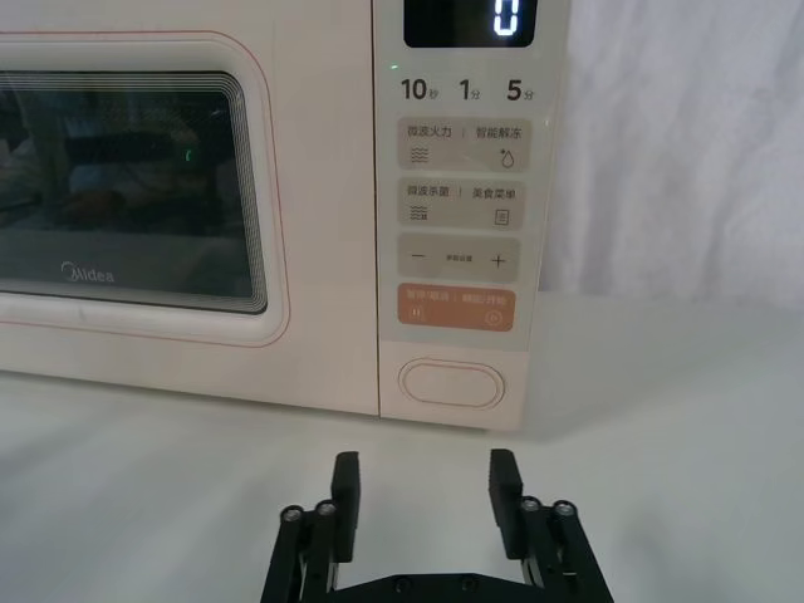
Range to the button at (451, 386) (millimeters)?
About 270 mm.
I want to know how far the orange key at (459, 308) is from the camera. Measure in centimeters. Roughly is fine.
About 25 cm.
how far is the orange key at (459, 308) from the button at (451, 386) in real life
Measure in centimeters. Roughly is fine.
About 5 cm.
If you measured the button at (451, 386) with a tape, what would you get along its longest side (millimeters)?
About 56 mm.
